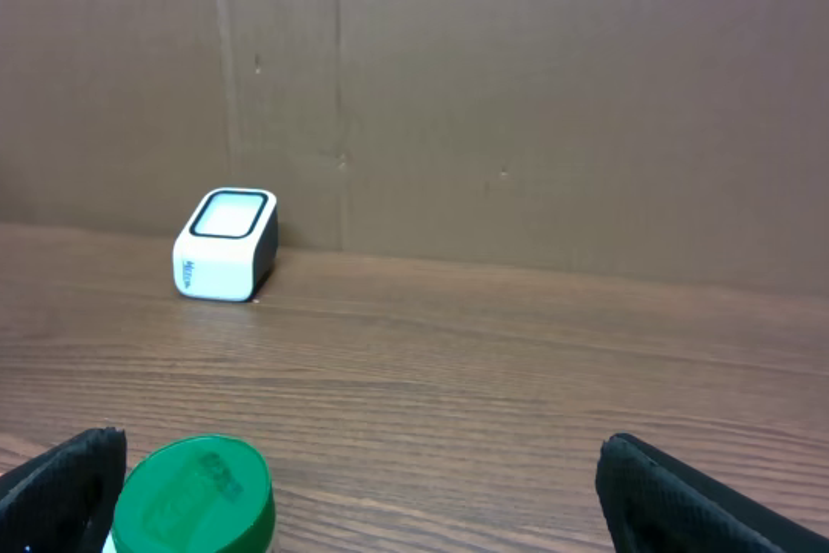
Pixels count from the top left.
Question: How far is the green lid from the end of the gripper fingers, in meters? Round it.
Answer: I'd put it at 0.14 m.

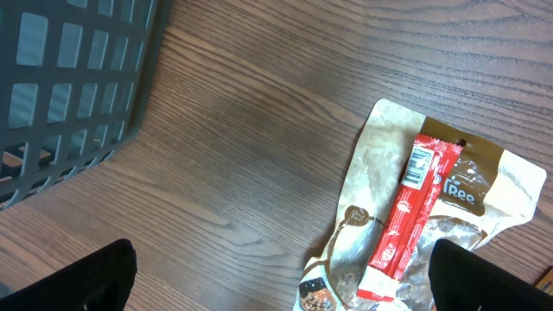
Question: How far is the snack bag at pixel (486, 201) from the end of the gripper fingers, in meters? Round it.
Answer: I'd put it at 0.22 m.

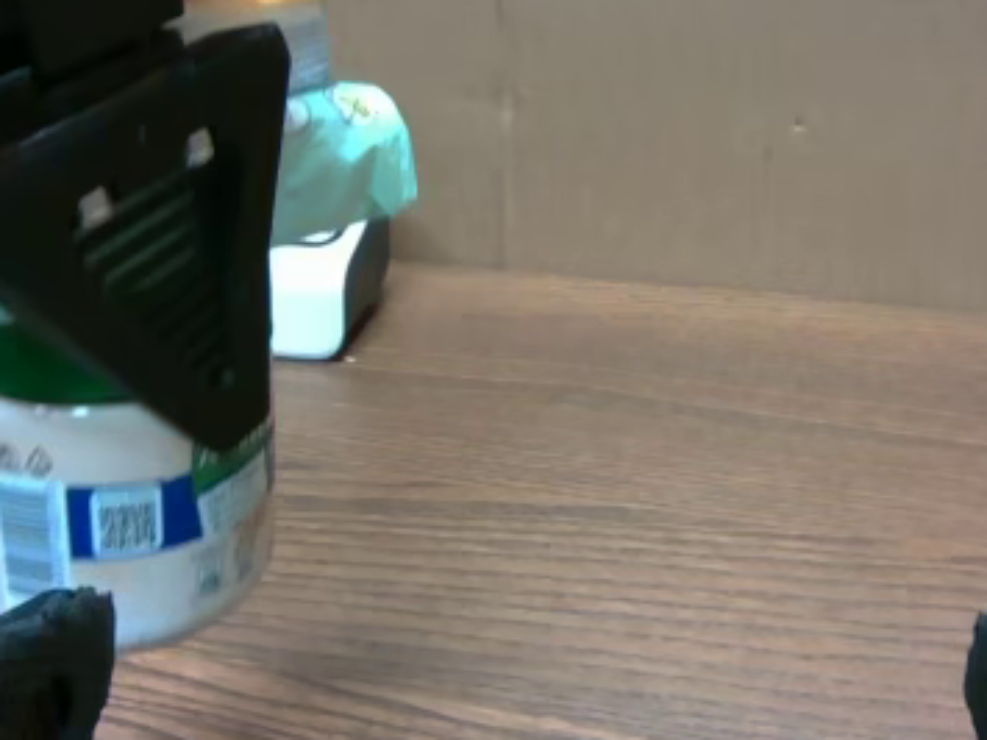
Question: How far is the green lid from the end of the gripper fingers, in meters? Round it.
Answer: I'd put it at 0.12 m.

